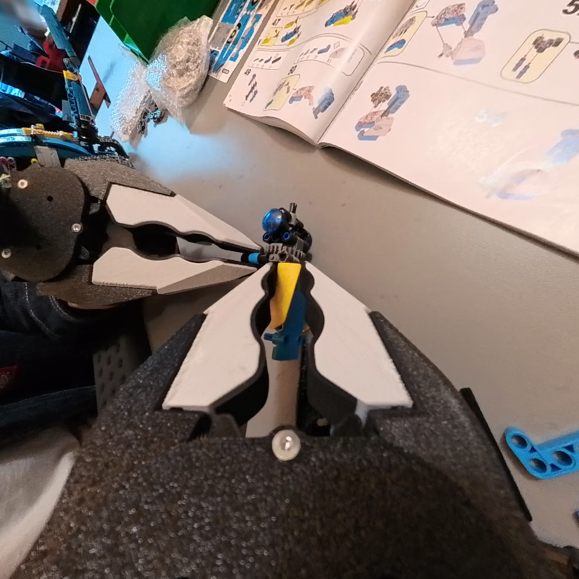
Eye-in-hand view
- whats closer to the camera the larger teal model at pixel column 47, row 137 or the bubble-wrap bag at pixel column 175, row 68
- Closer: the bubble-wrap bag
- Any idea how far the open instruction booklet at pixel column 438, row 94 is from the blue translucent dome at pixel column 273, row 221?
- About 0.118 m, straight-line.
- I want to know how far the surface at column 159, row 155 is from the camera.
- Roughly 0.393 m.
